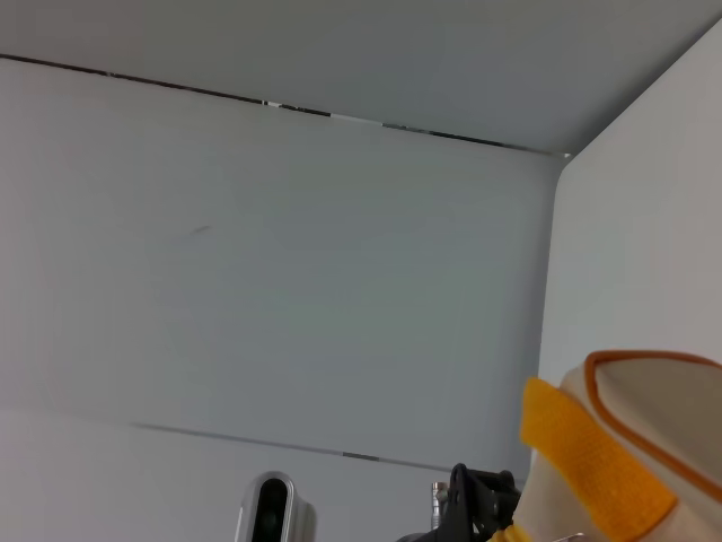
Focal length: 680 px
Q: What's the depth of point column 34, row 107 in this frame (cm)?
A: ~87.3 centimeters
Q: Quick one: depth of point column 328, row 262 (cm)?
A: ~86.2 centimeters
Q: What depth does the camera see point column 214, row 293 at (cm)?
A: ~84.7 centimeters
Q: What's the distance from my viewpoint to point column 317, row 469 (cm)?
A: ~82.5 centimeters
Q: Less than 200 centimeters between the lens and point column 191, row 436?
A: yes
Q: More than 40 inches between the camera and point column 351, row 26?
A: no
